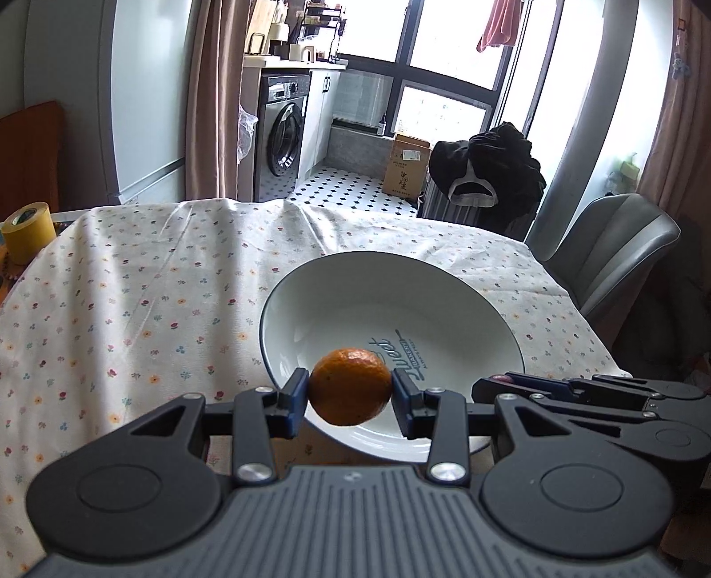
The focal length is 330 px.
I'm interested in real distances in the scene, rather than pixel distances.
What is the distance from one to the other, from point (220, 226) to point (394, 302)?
228 mm

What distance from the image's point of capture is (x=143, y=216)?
1.214ft

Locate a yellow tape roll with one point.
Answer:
[26,234]

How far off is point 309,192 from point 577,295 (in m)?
1.793

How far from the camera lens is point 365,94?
2385mm

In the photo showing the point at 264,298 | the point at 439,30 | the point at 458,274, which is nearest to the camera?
the point at 264,298

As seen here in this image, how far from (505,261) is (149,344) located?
45.5 cm

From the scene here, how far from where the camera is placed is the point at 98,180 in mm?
678

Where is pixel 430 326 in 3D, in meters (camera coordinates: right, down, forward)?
(0.073, 0.027, 0.296)

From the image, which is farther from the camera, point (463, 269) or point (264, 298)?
point (463, 269)

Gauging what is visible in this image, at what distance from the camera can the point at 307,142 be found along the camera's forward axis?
208.4cm

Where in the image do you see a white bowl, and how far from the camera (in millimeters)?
(337, 289), 290 millimeters

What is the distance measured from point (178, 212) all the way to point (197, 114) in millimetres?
764

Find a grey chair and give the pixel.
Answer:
(613, 248)

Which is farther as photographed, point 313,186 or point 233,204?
point 313,186

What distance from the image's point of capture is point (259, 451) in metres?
0.066

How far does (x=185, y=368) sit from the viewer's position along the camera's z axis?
22.3 cm

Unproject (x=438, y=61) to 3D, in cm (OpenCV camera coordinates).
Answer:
(69.1, -185.5, 205.4)

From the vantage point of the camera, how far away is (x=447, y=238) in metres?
0.461

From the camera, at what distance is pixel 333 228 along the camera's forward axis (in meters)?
0.414
